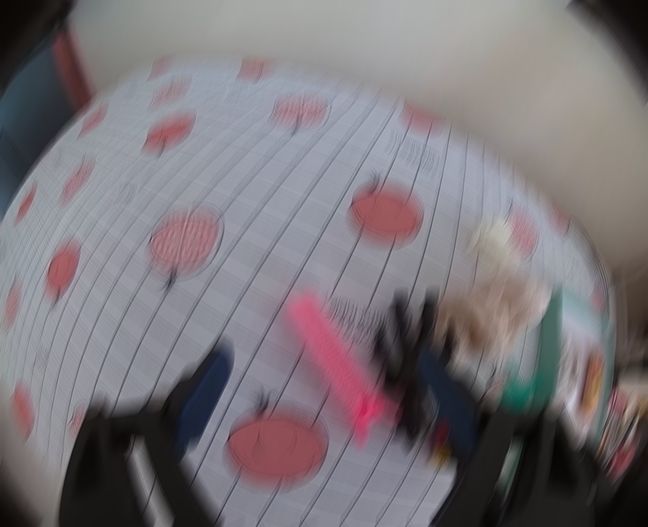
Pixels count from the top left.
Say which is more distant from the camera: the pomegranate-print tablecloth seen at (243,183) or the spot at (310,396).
pomegranate-print tablecloth seen at (243,183)
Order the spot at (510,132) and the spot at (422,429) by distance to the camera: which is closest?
spot at (422,429)
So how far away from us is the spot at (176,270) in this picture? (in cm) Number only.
18.1
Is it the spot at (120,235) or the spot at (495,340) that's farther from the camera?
spot at (120,235)
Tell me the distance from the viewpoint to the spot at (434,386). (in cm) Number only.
8.5
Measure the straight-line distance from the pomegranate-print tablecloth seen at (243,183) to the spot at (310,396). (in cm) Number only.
19.4
